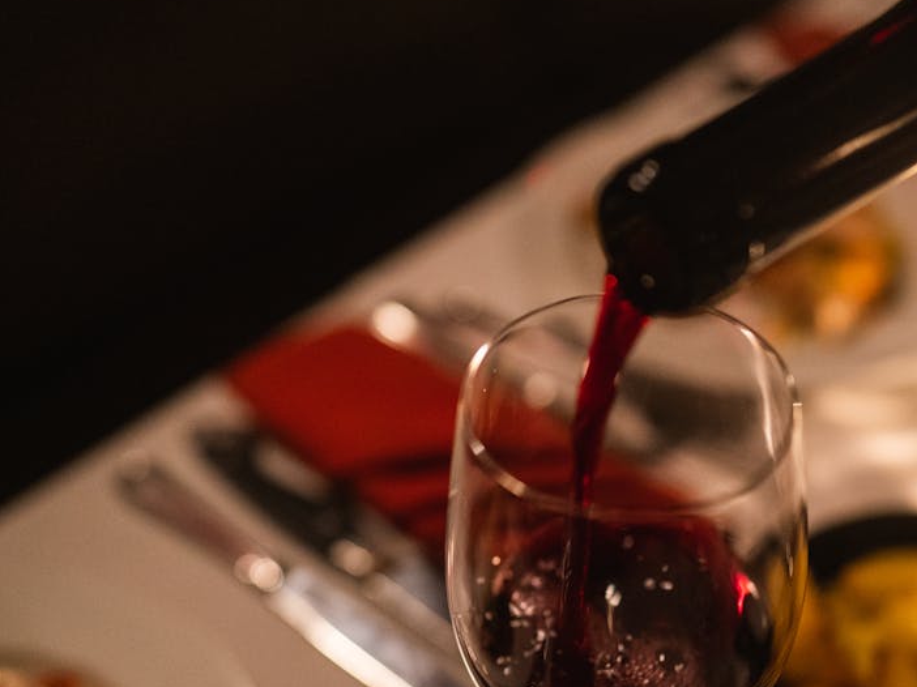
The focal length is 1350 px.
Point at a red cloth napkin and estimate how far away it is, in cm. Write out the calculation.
Location: (401, 427)
Edge pixels: (225, 374), (683, 499)
Size in pixels = sqrt((683 - 225)^2 + (499 - 374)^2) = 475 px
Real size: about 19.3 cm
Depth = focal length * real size / size in pixels = 1350 * 19.3 / 475 = 54.9 cm
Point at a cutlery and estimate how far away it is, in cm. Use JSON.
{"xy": [316, 611], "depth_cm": 50.5}
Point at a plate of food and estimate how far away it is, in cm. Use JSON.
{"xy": [818, 280], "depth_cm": 65.2}
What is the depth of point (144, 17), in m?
0.843
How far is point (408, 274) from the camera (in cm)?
65.2
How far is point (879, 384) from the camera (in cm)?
59.0
